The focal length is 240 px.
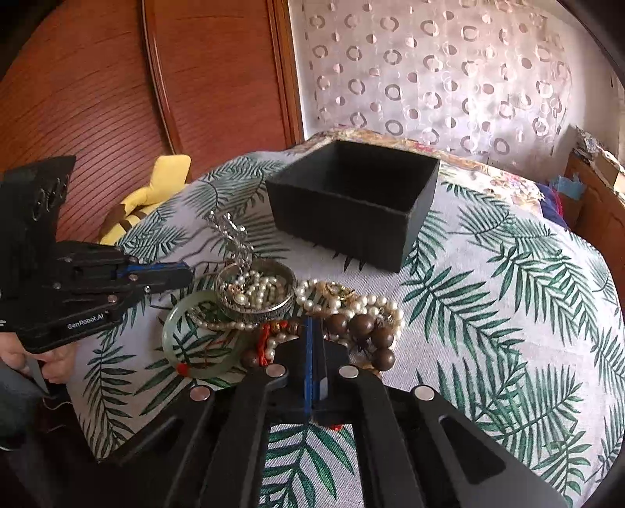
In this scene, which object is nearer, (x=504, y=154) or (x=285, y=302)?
(x=285, y=302)

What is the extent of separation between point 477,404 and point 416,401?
0.288 ft

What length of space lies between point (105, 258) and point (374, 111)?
7.125 ft

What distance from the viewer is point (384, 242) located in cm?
16.7

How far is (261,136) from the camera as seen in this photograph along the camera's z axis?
1.108m

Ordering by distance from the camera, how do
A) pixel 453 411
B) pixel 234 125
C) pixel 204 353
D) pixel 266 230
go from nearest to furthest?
pixel 453 411
pixel 204 353
pixel 266 230
pixel 234 125

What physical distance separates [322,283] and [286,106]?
4.406ft

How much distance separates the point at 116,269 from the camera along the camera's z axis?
144 millimetres

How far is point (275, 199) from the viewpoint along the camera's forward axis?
0.206 m

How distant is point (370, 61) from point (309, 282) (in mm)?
2118

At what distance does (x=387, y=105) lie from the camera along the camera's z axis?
1.624m

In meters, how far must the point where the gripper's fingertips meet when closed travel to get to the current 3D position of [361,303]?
0.043

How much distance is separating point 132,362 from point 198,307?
80mm

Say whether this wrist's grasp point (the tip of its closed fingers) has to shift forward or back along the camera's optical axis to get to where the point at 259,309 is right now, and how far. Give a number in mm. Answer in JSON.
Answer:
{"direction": "forward", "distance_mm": 35}

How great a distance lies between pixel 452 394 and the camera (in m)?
0.111

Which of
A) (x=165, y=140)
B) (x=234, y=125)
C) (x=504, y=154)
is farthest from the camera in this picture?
(x=504, y=154)

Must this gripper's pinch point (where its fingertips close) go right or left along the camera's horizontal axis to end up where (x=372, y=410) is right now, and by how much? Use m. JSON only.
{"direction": "right", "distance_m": 0.017}

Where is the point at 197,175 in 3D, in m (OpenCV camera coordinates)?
(-0.474, -0.368, 0.878)

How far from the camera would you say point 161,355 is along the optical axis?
0.151m

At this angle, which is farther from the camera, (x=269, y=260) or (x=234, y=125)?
(x=234, y=125)

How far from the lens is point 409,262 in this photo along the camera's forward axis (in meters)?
0.190

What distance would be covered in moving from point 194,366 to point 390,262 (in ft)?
0.537

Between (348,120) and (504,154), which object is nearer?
(504,154)

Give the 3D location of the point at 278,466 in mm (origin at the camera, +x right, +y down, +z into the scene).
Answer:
(-18, 111, 96)

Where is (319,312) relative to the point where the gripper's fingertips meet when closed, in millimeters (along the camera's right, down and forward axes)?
(4, -4, 28)

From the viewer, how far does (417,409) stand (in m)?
0.060

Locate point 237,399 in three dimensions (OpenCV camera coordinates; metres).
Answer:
(-0.023, 0.041, 0.063)
